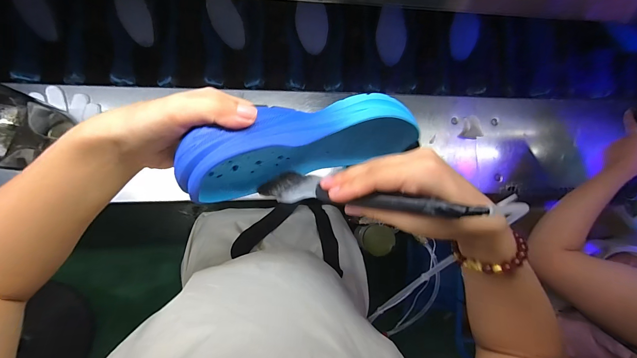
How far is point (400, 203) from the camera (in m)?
0.220
